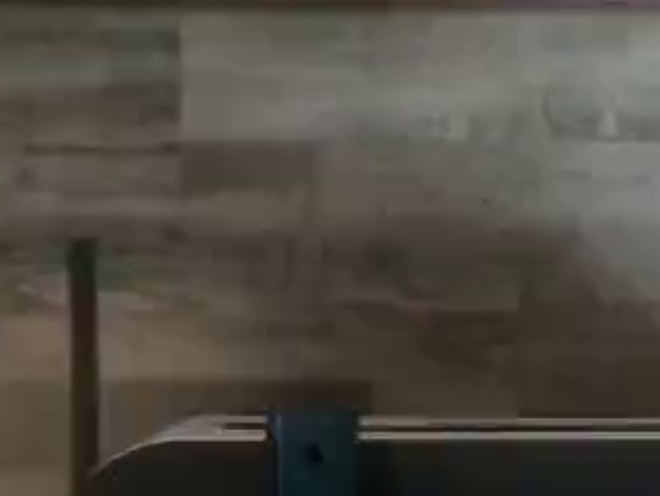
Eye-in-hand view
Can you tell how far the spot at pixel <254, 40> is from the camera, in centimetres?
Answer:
about 101.8 cm
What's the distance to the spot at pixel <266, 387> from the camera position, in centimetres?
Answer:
about 101.8 cm
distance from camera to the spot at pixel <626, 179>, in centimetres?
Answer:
about 98.3 cm
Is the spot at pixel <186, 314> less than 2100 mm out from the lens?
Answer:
yes
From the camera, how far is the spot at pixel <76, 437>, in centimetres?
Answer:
about 103.6 cm
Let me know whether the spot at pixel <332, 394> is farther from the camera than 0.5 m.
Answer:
yes
